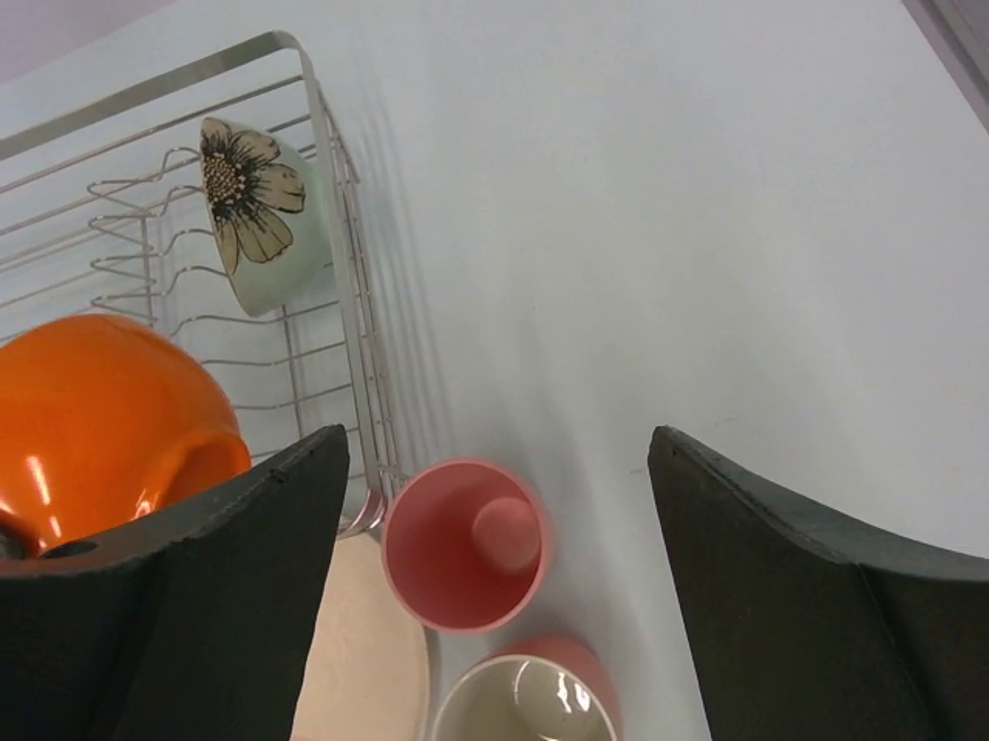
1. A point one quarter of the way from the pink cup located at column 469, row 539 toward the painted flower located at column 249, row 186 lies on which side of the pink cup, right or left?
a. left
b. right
a
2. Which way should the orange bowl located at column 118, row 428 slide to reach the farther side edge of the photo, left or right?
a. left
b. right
b
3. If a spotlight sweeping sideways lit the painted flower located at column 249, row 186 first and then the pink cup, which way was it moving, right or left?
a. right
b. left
a
